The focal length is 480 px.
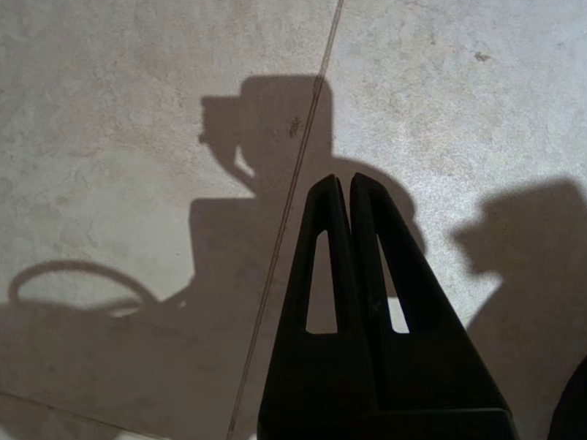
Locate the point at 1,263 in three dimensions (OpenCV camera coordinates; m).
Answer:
(-0.169, 0.025, 0.277)

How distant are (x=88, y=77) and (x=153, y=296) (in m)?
0.126

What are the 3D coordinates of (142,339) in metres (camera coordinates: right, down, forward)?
(-0.086, 0.068, 0.274)

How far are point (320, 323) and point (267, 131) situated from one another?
0.108 meters

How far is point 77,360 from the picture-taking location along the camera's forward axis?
28.0 cm

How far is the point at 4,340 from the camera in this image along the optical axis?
283 mm

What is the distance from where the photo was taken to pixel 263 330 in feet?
0.875

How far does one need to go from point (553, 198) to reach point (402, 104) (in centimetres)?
9.2

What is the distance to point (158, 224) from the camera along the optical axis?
0.870 ft

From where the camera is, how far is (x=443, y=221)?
24.9 cm

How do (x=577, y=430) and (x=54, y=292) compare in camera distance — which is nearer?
(x=577, y=430)

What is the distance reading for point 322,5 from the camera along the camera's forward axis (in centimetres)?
24.3

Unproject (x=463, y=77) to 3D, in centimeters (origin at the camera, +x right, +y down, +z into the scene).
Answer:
(8.7, -7.3, 24.0)

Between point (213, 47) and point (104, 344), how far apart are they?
0.178m

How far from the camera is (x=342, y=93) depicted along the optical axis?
0.247m

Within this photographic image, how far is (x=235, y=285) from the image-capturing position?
265mm

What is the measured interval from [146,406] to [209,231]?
11.0 cm

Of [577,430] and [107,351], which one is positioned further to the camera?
[107,351]

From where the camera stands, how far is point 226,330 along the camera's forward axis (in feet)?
0.880

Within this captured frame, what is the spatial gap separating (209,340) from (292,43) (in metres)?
0.169
